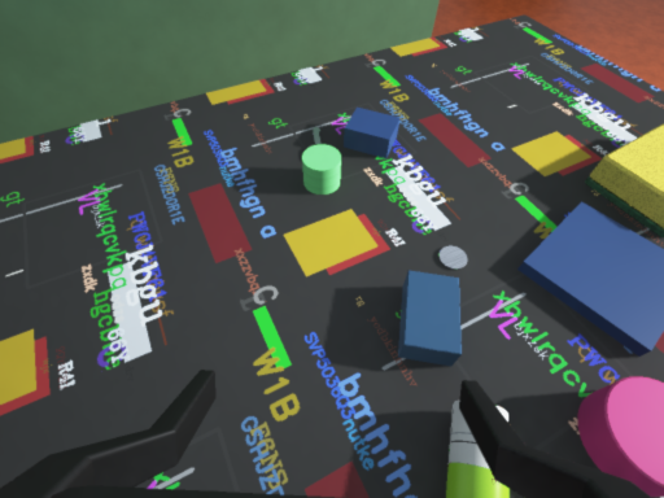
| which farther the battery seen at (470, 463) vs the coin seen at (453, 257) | coin |
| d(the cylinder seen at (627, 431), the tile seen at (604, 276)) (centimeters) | 10.2 |
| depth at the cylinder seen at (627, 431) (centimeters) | 17.0 |
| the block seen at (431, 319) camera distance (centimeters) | 20.7 |
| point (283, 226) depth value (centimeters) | 27.0 |
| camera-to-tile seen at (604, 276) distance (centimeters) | 23.8 |
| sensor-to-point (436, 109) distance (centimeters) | 35.9 |
